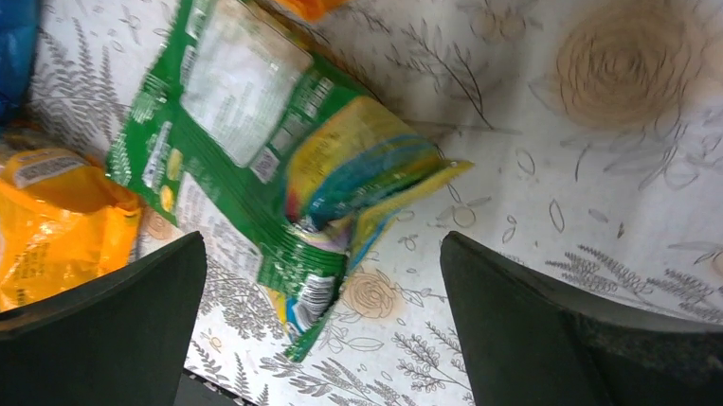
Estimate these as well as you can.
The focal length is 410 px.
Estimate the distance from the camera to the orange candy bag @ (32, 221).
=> Approx. 22.3 centimeters
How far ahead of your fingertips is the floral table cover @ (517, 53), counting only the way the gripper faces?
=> Approx. 5.2 centimeters
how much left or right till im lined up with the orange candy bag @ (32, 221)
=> Left 16.0 centimeters
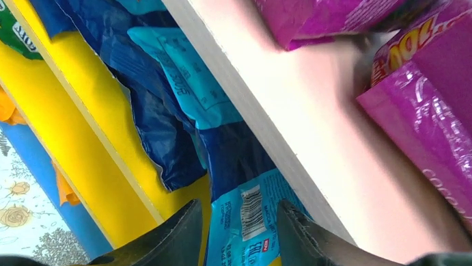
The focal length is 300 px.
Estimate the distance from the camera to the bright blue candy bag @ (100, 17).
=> Approx. 18.4 centimeters
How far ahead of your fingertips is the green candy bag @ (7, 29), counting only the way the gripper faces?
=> Approx. 23.1 centimeters
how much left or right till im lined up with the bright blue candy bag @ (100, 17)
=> Left 8.8 centimeters
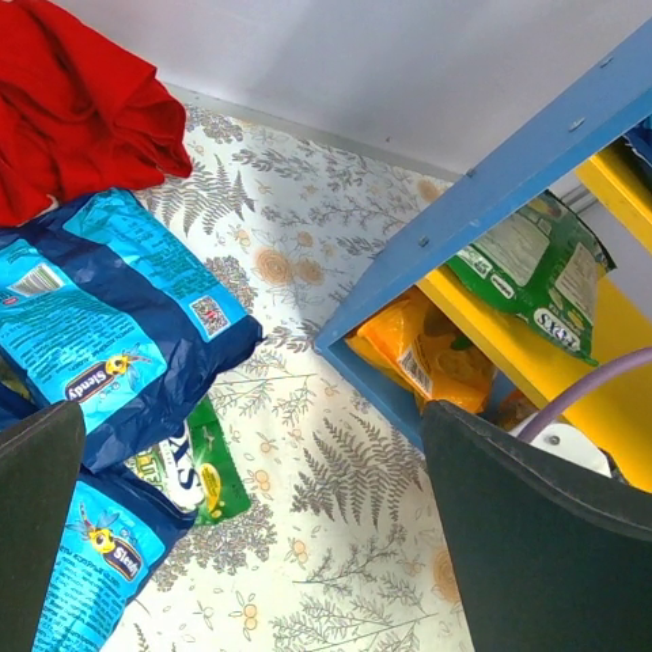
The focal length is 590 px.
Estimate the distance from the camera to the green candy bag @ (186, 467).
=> Approx. 40.1 centimeters
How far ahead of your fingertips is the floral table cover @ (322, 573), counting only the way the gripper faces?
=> Approx. 6.2 centimeters
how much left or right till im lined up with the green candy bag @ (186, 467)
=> Left 5.1 centimeters
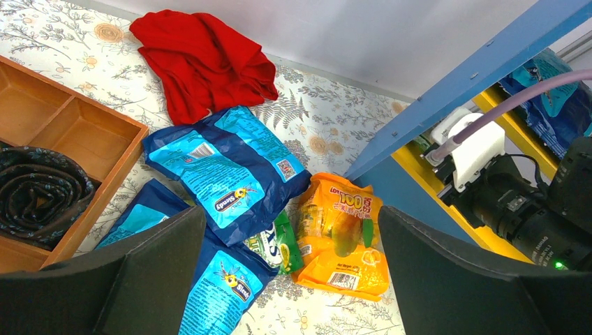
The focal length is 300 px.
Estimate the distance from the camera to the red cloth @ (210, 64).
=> Approx. 46.6 centimeters
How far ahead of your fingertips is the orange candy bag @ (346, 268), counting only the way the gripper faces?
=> Approx. 7.9 centimeters
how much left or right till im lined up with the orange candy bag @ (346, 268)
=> Right 6.9 centimeters
